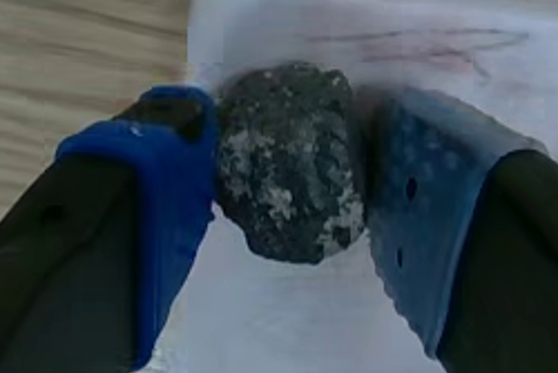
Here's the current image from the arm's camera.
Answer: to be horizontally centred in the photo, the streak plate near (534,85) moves left.
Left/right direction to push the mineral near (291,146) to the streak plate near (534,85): right.
